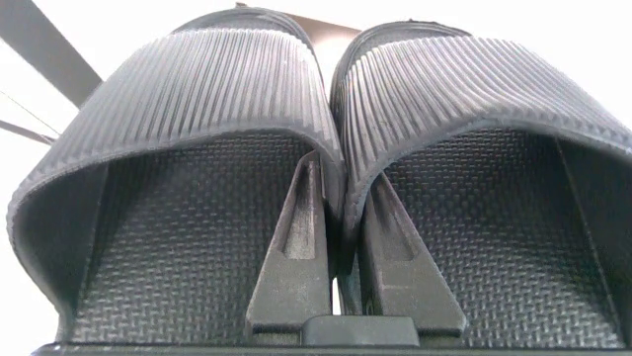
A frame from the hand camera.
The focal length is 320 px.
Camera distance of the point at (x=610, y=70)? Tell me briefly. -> The depth of the point at (x=610, y=70) is 48.9 cm.
